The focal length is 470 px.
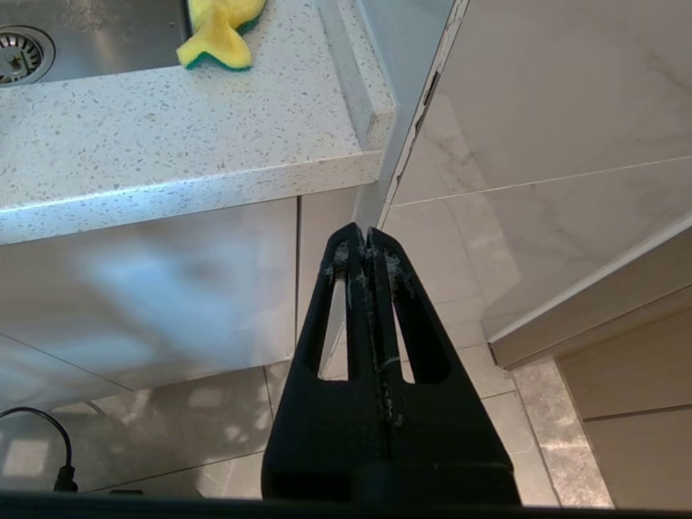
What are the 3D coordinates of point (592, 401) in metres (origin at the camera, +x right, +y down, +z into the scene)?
(0.522, 0.301, 1.003)

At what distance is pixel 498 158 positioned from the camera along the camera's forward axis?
0.327 meters

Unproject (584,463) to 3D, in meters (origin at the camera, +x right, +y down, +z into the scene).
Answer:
(0.527, 0.451, 1.043)

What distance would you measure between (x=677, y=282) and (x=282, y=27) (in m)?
0.570

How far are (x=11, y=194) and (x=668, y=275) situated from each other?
27.68 inches

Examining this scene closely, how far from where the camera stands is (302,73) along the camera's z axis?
32.9 cm

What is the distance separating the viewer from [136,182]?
0.933 feet

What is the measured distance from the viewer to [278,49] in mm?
337

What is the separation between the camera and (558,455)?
1039 millimetres

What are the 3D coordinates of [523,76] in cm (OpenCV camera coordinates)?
(9.5, -9.7, 25.2)

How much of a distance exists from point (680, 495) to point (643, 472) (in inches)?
2.72

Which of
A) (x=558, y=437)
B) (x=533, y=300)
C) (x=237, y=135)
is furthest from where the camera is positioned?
(x=558, y=437)

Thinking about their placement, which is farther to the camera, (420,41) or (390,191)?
(390,191)

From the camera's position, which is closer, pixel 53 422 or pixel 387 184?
pixel 387 184

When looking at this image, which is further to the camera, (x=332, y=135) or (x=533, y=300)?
(x=533, y=300)

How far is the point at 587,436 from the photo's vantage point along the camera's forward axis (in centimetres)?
105.6

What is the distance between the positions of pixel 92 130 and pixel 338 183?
16.6 centimetres

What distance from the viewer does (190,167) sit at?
292 millimetres

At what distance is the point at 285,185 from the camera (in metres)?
0.312

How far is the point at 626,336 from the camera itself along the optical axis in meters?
0.856

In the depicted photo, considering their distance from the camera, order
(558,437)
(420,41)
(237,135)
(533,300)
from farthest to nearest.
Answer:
1. (558,437)
2. (533,300)
3. (237,135)
4. (420,41)

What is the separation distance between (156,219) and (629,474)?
3.559 feet

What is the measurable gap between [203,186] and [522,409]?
3.200ft
